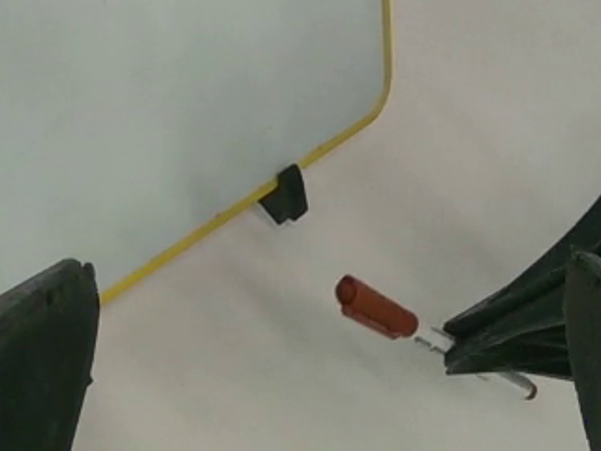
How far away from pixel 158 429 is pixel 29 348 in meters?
0.280

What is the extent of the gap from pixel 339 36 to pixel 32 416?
0.352m

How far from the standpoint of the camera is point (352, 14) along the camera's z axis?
441 mm

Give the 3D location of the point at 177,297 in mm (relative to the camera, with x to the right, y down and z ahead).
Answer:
(-62, 36, 418)

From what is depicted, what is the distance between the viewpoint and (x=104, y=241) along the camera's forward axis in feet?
1.187

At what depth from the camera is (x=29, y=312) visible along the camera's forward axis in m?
0.118

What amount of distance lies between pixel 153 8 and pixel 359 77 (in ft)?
0.528

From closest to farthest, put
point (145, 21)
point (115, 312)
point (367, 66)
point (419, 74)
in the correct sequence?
point (145, 21), point (115, 312), point (367, 66), point (419, 74)

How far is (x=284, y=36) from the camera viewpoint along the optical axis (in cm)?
40.6

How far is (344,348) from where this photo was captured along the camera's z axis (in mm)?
442

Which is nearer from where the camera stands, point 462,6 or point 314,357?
point 314,357

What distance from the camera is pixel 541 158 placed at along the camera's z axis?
1.885 ft

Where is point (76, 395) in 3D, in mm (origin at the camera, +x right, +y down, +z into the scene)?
(-37, 28, 139)

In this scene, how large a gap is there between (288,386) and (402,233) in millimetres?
126

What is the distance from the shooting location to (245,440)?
0.399 meters

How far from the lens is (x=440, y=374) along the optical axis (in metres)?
0.458

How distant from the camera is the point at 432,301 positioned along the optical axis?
479 mm

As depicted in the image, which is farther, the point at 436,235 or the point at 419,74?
the point at 419,74

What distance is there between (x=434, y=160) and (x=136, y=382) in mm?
247

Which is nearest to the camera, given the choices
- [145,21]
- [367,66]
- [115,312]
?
[145,21]

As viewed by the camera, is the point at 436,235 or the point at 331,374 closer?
the point at 331,374

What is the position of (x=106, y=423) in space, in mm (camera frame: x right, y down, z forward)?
(-88, 89, 378)

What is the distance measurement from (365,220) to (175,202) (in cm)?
14.0
